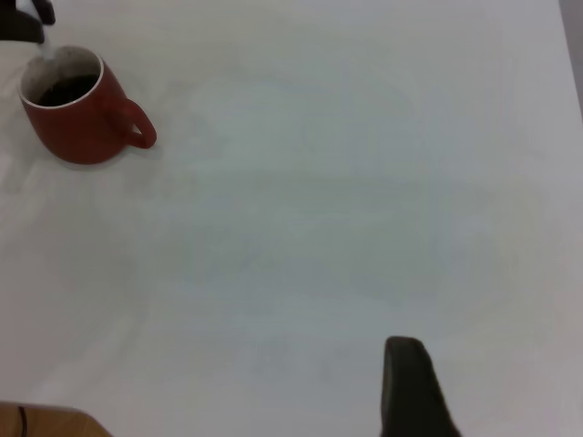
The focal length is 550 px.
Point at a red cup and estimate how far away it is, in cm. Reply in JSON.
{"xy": [77, 113], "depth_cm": 51.1}
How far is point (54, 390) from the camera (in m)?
0.471
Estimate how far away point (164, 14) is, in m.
0.681
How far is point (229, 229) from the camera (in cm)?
53.9
